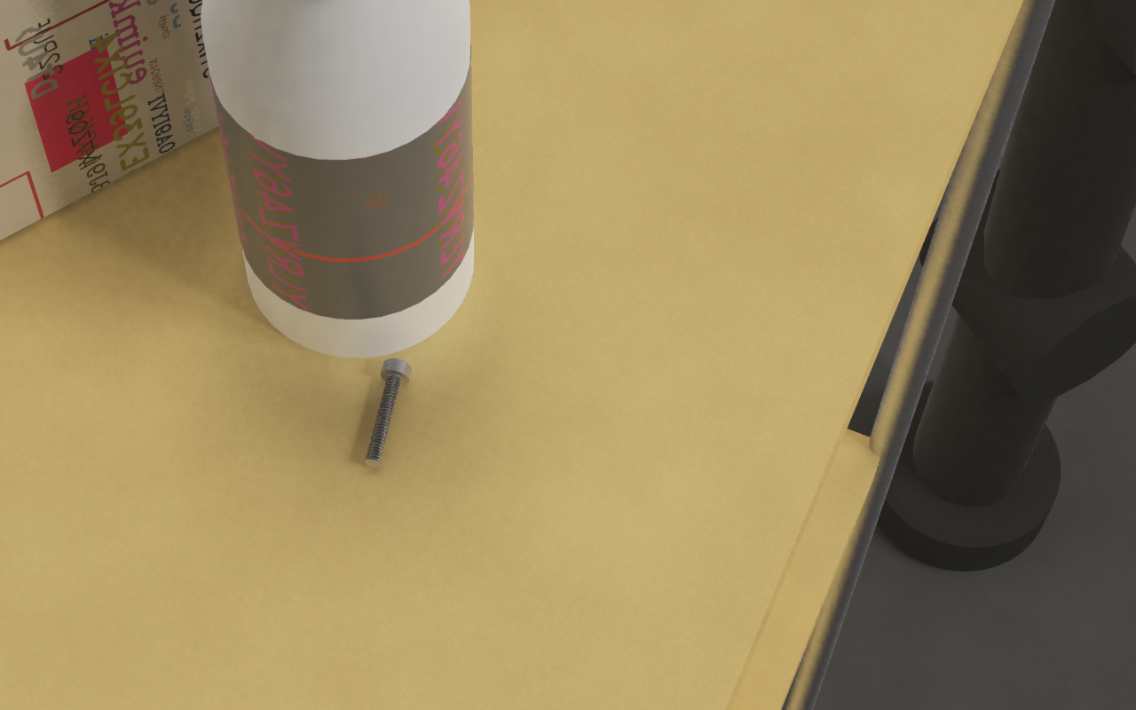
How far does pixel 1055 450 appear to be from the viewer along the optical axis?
106.4cm

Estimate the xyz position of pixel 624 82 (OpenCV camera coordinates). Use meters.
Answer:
(0.012, -0.058, 0.477)

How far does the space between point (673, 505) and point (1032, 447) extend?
620 mm

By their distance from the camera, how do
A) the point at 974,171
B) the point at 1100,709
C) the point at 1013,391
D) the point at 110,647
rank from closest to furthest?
the point at 110,647, the point at 974,171, the point at 1013,391, the point at 1100,709

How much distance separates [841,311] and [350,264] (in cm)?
10.2

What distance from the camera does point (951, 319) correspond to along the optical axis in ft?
3.728

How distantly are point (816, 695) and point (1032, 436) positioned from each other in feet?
0.507

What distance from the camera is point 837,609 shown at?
86.6cm

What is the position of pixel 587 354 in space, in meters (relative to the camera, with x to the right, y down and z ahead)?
(0.004, 0.000, 0.444)

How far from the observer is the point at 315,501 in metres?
0.426

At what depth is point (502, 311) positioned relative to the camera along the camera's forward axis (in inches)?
17.63

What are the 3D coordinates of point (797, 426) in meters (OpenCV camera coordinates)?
(0.045, 0.014, 0.437)

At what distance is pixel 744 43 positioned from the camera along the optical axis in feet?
1.583

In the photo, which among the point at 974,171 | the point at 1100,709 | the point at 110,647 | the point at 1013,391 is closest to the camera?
the point at 110,647

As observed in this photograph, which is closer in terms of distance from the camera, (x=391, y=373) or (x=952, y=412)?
(x=391, y=373)

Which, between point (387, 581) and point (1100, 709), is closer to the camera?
point (387, 581)

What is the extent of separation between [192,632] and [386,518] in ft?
0.137

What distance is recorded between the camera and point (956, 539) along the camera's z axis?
1.039m

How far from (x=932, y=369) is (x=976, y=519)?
0.105 meters

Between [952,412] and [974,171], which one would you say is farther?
[952,412]

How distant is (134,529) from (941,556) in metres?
0.684

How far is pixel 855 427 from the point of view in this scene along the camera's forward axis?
3.624 ft

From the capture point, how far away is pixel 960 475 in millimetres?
1022
